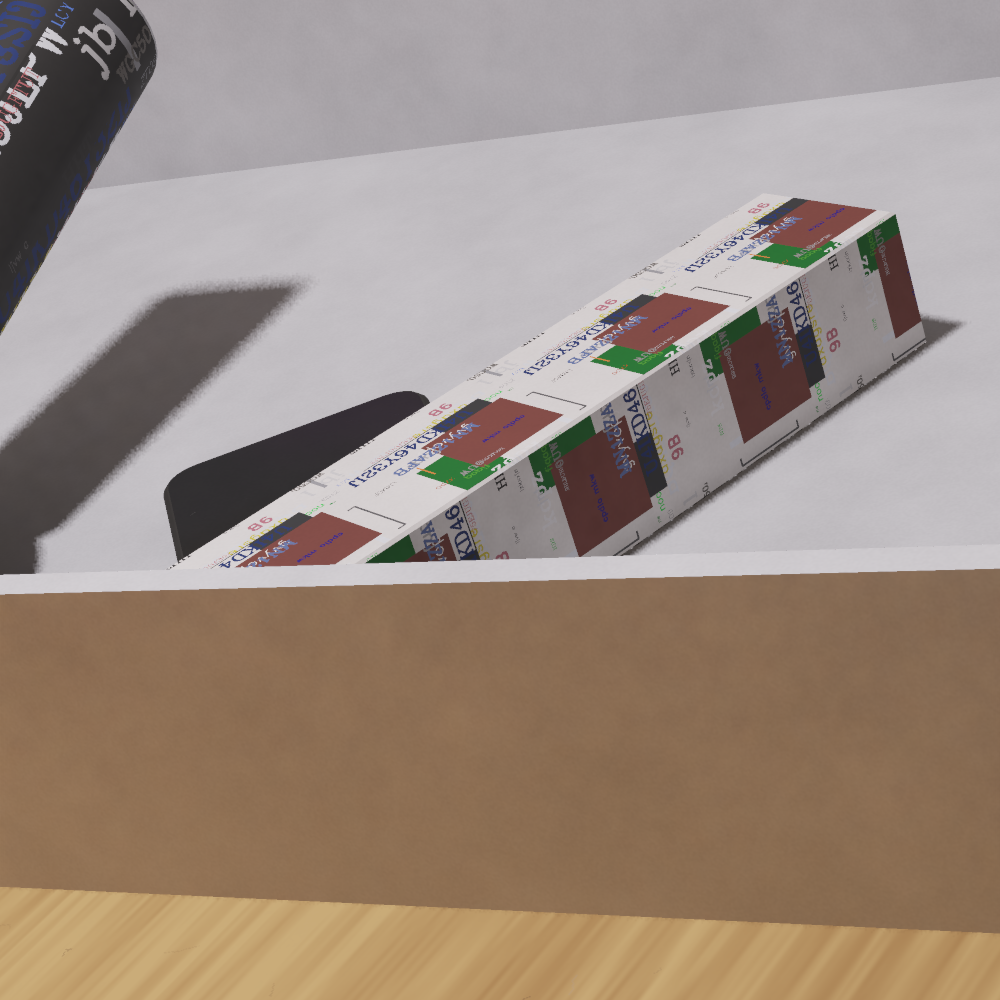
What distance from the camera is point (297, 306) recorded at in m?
0.789

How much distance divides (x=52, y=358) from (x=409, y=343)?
0.455ft

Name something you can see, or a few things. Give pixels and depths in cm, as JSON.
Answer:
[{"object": "box", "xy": [617, 404], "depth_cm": 57.9}]

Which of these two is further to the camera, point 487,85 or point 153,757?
point 487,85

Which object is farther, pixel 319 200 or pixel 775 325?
pixel 319 200

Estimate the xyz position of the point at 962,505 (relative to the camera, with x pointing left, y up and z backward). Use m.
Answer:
(-0.103, -0.001, -0.565)

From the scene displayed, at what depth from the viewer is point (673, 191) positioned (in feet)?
2.560

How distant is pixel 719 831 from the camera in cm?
45.5

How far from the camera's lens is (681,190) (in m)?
0.779

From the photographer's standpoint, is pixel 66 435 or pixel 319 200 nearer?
pixel 66 435

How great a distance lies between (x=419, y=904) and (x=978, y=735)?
129mm

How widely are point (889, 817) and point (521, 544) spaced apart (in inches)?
6.05

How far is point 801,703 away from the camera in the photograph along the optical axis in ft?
1.414

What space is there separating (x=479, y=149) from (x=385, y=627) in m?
0.430

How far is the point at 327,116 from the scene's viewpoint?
89.5cm

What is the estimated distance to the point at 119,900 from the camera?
53.1 centimetres

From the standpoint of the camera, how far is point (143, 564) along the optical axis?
66.1cm

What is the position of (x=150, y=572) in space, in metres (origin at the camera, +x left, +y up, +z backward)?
(0.067, -0.014, -0.488)
